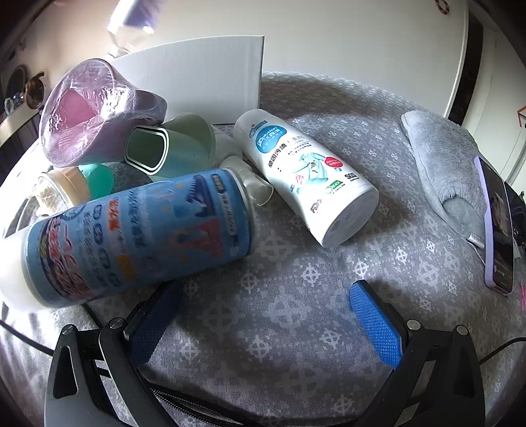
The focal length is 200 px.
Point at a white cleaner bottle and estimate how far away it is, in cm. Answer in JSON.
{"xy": [335, 200], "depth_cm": 9.2}
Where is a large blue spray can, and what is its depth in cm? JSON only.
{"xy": [165, 230], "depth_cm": 7.8}
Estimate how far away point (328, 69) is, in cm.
47.5
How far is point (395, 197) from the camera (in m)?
0.15
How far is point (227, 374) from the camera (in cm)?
7.3
